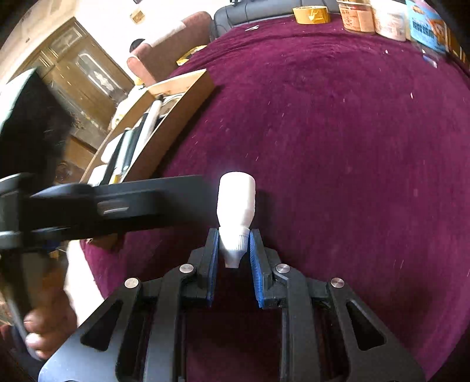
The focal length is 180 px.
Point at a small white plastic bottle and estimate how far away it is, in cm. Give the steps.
Position in the image: (236, 202)
Endpoints: (235, 268), (236, 171)
Size in pixels = √((236 − 235)² + (268 − 171)²) = 97 px
True size ≈ 6.4 cm
Depth = focal length × true size / size in pixels = 180 × 6.4 / 97 = 11.9 cm
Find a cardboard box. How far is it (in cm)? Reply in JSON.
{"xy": [173, 117], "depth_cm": 21.9}
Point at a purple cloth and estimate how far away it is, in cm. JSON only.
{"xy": [337, 146], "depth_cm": 13.1}
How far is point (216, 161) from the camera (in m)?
0.181
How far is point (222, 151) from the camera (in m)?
0.184
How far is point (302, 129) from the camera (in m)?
0.154
